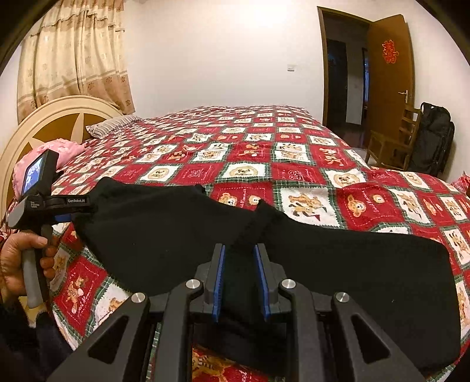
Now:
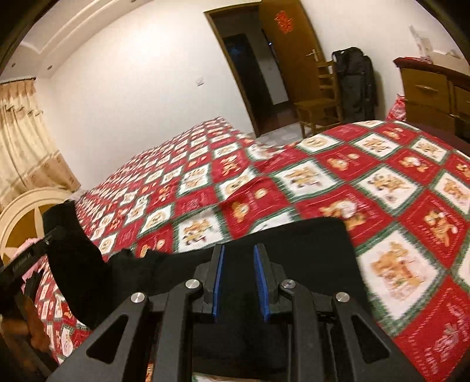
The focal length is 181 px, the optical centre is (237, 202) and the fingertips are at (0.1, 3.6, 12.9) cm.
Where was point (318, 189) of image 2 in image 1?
[420, 220]
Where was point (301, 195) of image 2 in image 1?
[411, 218]
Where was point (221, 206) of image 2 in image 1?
[336, 192]
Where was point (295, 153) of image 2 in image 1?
[399, 178]
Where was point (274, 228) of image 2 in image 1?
[404, 236]
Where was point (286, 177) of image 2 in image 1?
[398, 196]
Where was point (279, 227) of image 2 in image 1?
[408, 237]
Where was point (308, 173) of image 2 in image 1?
[412, 202]
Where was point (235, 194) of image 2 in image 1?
[352, 187]
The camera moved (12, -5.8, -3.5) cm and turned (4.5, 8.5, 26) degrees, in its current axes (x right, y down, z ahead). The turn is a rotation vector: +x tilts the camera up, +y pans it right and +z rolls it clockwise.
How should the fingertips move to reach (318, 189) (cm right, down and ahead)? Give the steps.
Match in image 1: (420, 220)
Lens distortion: too large to triangulate
Estimated depth ~ 23.6 cm
Right of the camera ~ 11.4 cm
Down from the camera ~ -1.9 cm
From the fingertips = (right, down, depth) - fingertips = (11.4, -1.9, 23.6) - (0.1, 3.6, 12.9) = (11.3, -5.5, 10.7) cm
Is that point where the fingertips would close? no
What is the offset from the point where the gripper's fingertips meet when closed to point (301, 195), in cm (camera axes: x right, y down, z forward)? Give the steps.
Match in image 1: (411, 218)
Lens distortion: too large to triangulate
Estimated depth ~ 23.3 cm
Right of the camera ~ 8.7 cm
Down from the camera ~ -1.0 cm
From the fingertips = (right, down, depth) - fingertips = (8.7, -1.0, 23.3) - (0.1, 3.6, 12.9) = (8.6, -4.6, 10.4) cm
Is that point where the fingertips would close? no
